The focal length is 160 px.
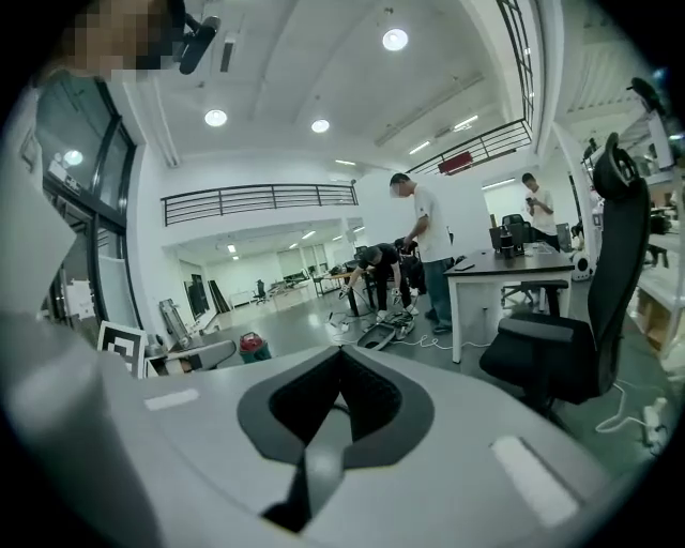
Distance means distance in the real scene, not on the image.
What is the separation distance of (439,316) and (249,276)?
25.109 ft

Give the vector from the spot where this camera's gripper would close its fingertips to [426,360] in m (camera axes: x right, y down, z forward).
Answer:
(0.734, 0.731, 1.074)

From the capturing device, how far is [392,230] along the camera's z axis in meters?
4.716

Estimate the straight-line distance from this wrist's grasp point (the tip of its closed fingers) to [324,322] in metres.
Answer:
2.763

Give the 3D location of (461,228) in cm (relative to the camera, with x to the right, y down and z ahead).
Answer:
(281.1, -93.1, 321.1)

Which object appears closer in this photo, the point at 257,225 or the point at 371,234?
the point at 257,225

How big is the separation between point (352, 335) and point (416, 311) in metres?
0.950

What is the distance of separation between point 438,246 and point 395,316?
3.847 ft

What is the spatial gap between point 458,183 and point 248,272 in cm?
838.9

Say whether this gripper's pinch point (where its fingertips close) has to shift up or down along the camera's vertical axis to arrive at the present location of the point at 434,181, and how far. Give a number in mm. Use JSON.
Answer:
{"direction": "up", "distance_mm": 2235}

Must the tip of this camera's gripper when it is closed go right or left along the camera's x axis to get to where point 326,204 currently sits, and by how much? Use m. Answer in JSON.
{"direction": "left", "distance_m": 0.480}

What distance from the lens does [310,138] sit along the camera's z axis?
16.160 ft

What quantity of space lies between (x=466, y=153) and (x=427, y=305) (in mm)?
4965

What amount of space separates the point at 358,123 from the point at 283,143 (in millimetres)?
2945

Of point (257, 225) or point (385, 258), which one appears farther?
point (257, 225)

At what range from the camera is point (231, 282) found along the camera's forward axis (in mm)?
6640

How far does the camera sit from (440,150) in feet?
19.290

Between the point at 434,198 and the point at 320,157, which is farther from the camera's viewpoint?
the point at 320,157

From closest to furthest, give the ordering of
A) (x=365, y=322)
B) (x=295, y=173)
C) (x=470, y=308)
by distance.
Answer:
(x=470, y=308) < (x=365, y=322) < (x=295, y=173)

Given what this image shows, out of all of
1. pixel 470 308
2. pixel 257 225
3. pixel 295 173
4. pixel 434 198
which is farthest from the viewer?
pixel 295 173

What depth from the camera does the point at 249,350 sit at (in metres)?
1.400

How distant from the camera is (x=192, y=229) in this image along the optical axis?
320.1 centimetres

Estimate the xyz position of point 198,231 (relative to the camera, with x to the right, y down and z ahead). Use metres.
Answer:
(-3.628, -0.933, 3.278)

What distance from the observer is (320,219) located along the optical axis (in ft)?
16.603

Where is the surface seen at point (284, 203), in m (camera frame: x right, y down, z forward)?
(-1.749, -1.979, 4.621)

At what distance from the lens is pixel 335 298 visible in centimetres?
430.2

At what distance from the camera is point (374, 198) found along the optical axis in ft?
16.522
